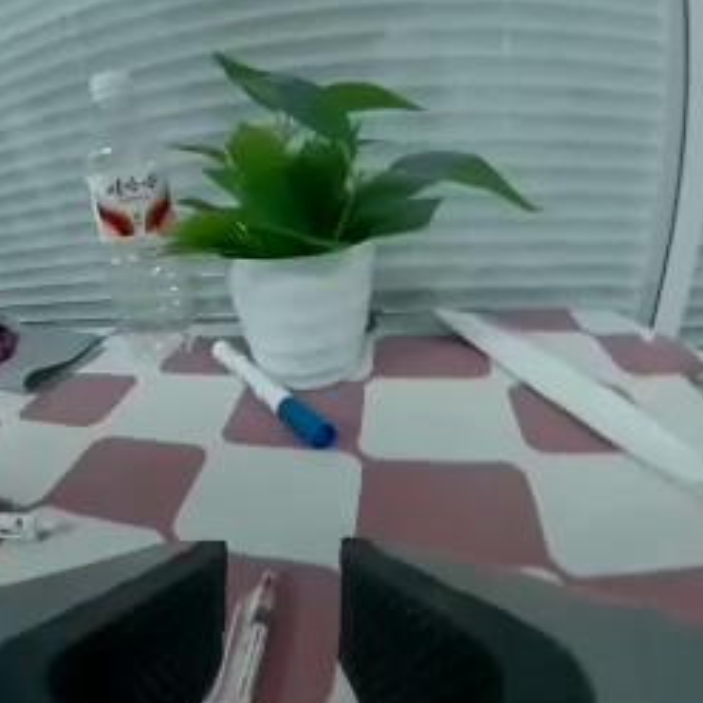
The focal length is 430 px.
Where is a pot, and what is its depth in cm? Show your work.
Location: (303, 314)
Edge pixels: (243, 328), (367, 312)
Apparent size = √((367 - 243)² + (328 - 312)²) = 125 px
Actual size ≈ 8.1 cm
Distance from the camera = focal length · actual size / apparent size = 430 · 8.1 / 125 = 27.9 cm
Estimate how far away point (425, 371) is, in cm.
29.8
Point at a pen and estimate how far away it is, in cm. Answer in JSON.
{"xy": [229, 678], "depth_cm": 12.5}
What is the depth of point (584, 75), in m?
0.291
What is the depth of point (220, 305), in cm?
41.7
